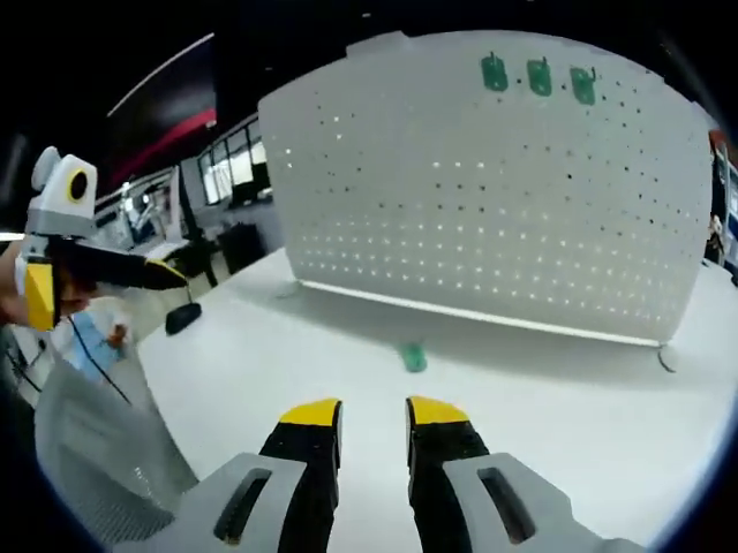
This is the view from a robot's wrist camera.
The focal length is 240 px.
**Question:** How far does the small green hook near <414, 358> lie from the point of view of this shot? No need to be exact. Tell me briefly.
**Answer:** Roughly 267 mm.

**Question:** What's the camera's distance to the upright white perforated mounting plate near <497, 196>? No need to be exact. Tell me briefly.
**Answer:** Estimated at 231 mm.

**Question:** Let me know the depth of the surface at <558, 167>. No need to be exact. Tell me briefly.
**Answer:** Around 178 mm.

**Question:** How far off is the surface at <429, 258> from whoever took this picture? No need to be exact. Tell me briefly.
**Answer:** Approximately 312 mm.

